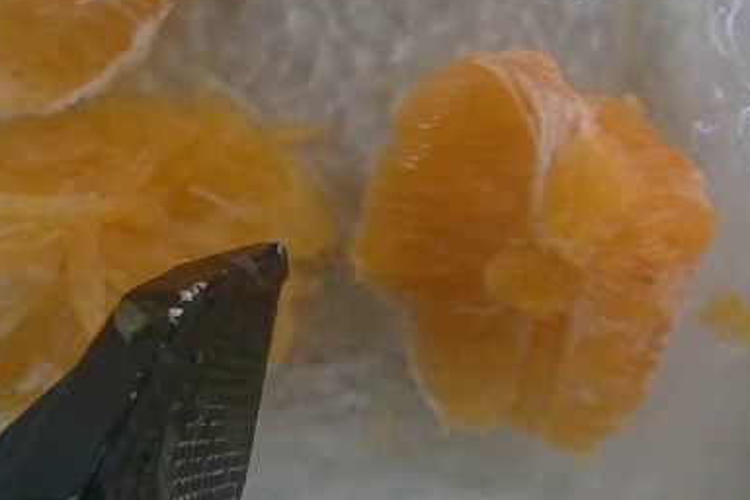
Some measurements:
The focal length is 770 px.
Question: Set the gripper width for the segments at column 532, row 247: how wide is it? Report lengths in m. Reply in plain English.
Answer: To fit around the segments at column 532, row 247, the fingers should spread 0.044 m.

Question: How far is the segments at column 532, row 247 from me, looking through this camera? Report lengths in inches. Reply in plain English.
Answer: The segments at column 532, row 247 has a depth from the camera of 3.8 in.

